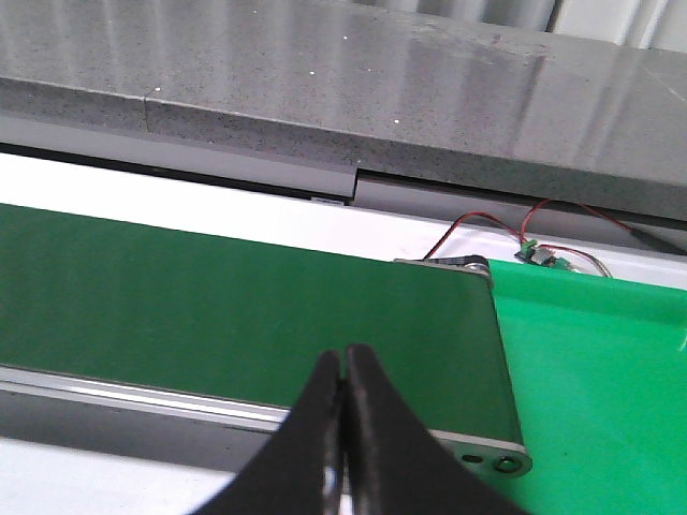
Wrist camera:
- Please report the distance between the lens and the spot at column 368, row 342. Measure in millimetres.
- That's 344 mm.
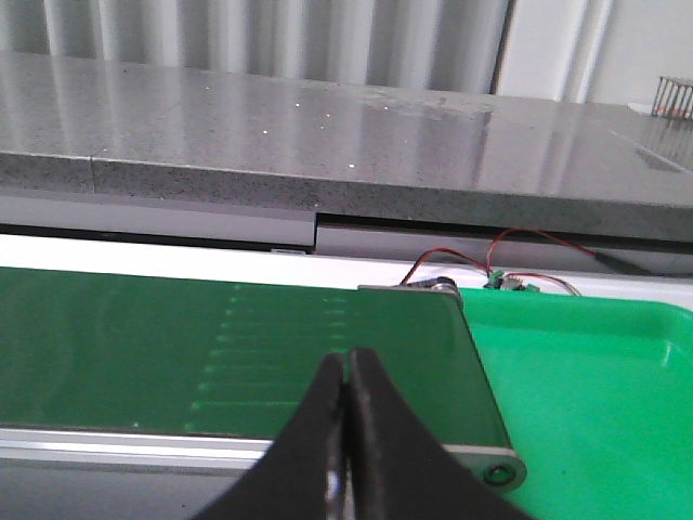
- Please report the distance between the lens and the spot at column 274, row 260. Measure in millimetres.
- That's 571 mm.
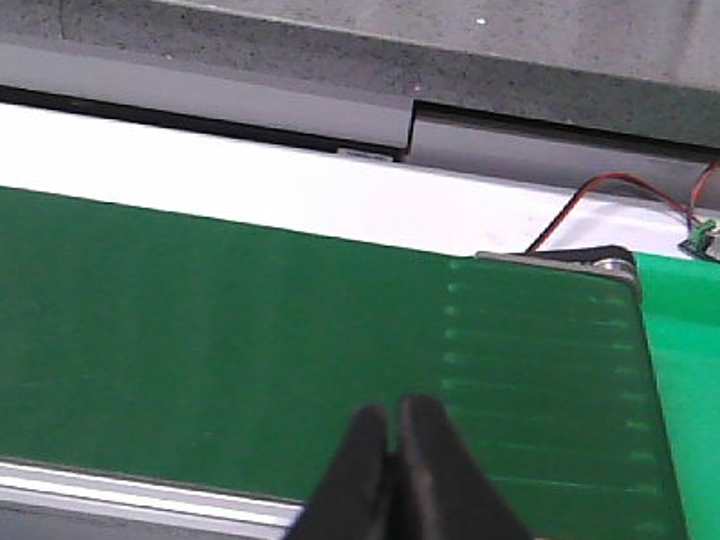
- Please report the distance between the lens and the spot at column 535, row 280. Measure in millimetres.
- That's 404 mm.
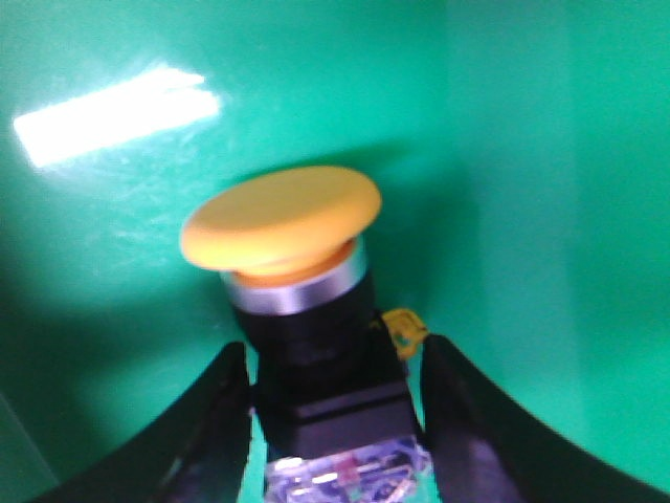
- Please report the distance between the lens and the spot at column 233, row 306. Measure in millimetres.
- That's 103 mm.
